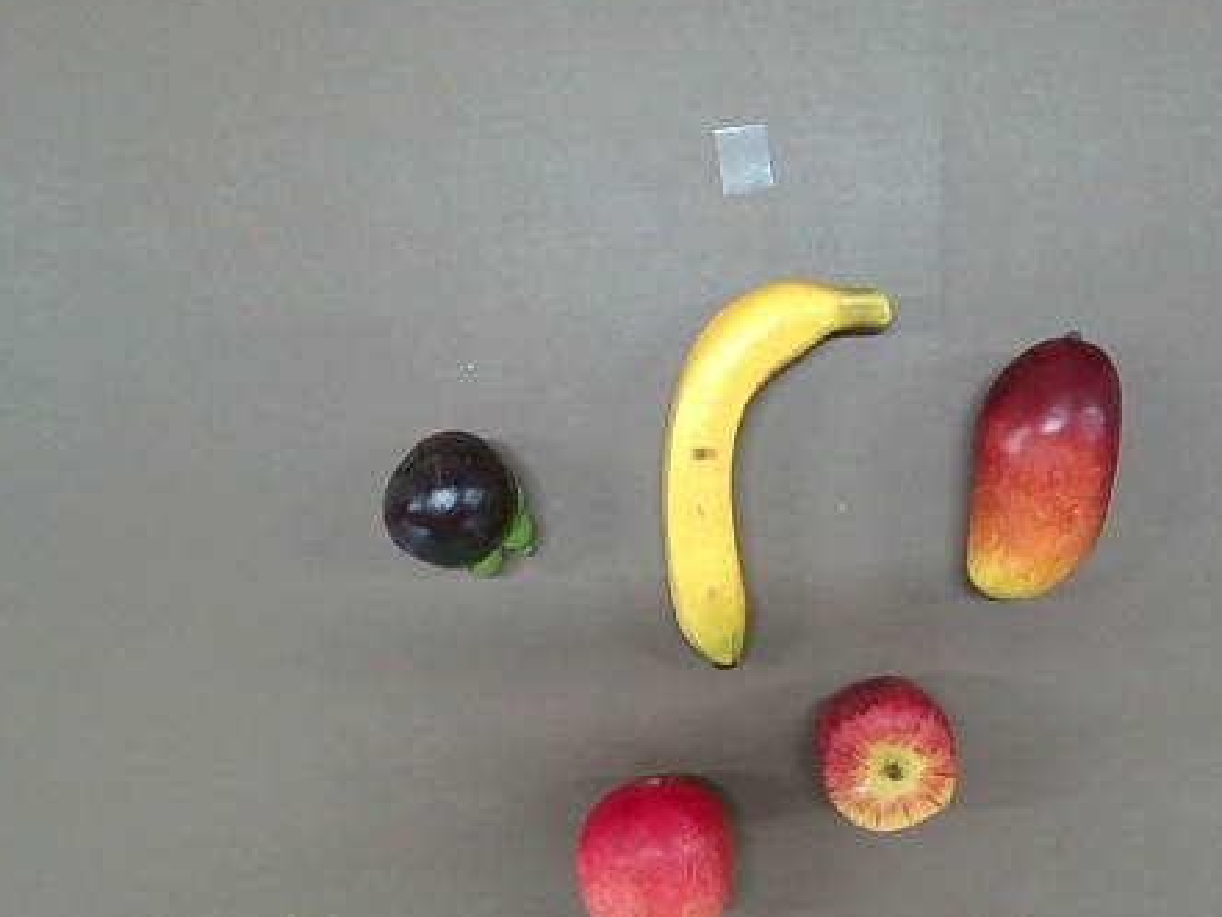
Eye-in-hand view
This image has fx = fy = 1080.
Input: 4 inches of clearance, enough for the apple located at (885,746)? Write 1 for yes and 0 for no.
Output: 1
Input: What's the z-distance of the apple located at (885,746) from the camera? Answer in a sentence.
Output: It's 19.0 inches away.
